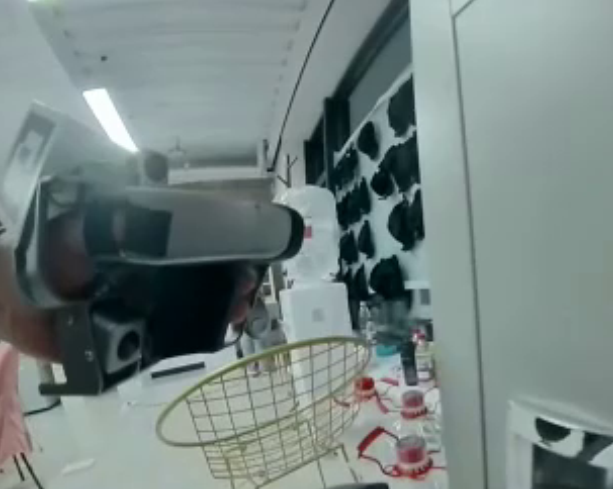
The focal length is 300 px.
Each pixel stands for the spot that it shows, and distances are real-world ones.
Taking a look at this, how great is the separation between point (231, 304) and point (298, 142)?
418.8 centimetres

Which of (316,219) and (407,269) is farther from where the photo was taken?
(407,269)

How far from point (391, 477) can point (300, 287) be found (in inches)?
42.04

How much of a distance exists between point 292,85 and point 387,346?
254.8 centimetres

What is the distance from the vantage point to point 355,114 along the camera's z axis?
276.6cm

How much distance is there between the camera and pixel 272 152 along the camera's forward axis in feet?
15.152

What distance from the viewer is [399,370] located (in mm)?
1337

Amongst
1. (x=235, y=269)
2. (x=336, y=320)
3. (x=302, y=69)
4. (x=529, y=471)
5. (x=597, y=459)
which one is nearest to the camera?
(x=597, y=459)

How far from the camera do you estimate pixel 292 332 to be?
1.458m

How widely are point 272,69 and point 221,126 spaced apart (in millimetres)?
1246

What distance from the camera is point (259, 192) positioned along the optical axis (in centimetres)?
498.1

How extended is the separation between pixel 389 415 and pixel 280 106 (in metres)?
3.542

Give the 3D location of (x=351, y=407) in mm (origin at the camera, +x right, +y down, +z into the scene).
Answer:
(101, 465, 819)

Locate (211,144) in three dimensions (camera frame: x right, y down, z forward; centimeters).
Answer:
(-132.7, -135.9, 459.2)

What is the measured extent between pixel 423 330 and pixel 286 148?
3.492 metres

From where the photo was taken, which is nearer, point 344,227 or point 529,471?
point 529,471

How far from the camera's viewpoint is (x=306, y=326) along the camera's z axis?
1433 mm

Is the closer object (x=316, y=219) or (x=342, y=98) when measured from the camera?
(x=316, y=219)

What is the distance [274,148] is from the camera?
4463 millimetres

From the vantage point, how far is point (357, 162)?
2.485 m

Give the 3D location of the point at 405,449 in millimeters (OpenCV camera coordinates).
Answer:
(155, 375, 465)

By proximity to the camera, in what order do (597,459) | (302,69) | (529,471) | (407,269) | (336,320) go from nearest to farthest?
1. (597,459)
2. (529,471)
3. (336,320)
4. (407,269)
5. (302,69)

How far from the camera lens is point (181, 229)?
14.8 cm
